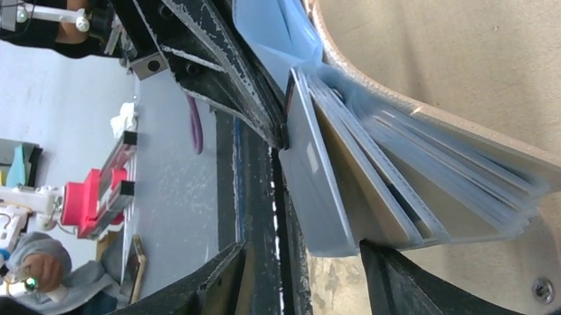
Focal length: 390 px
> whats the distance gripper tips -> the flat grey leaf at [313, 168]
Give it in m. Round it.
Approximately 0.04 meters.
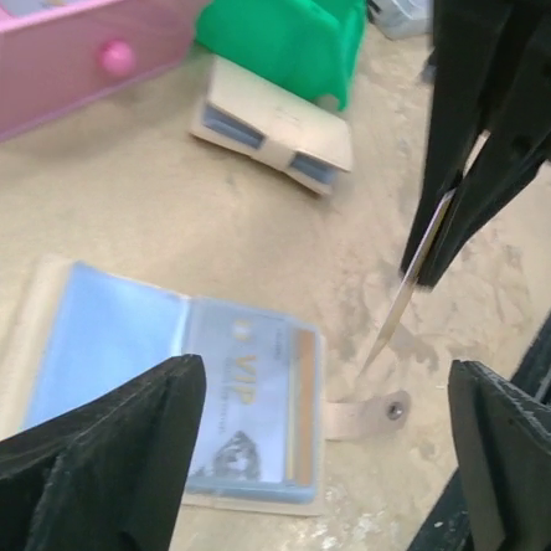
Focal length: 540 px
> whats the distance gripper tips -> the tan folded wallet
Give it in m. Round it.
Approximately 0.23 meters.
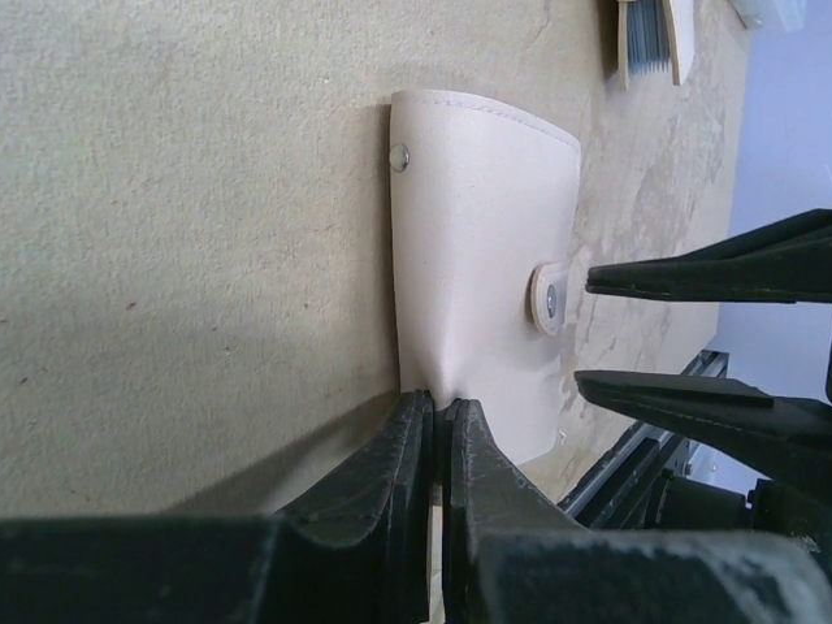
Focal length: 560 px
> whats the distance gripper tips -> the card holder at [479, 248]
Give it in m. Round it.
Approximately 0.04 meters.
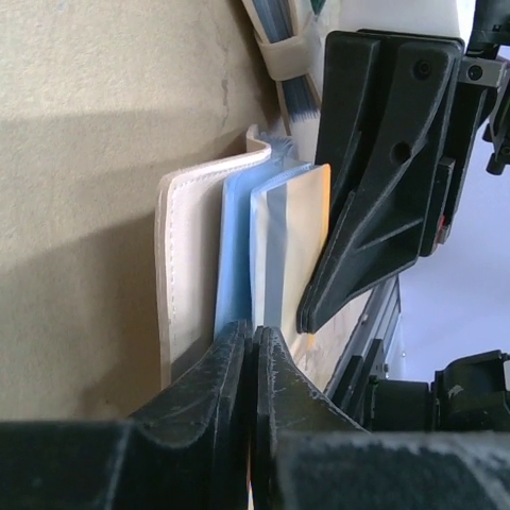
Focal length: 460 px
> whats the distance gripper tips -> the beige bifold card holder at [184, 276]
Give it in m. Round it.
Approximately 0.03 meters.
